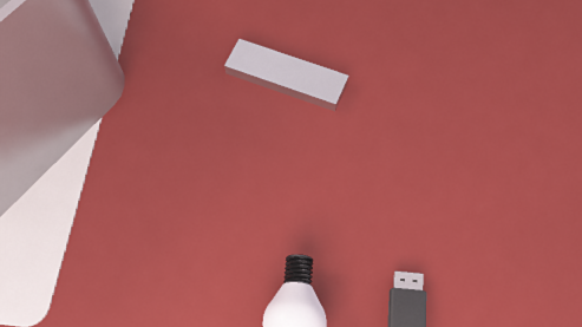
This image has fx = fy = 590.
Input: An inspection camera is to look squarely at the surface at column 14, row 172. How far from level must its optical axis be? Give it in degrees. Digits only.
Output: 0
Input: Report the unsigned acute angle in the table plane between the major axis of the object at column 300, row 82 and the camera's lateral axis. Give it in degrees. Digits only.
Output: 23
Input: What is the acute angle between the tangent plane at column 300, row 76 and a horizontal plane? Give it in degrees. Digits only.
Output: 0
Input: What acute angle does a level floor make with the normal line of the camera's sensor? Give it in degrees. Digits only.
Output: 63
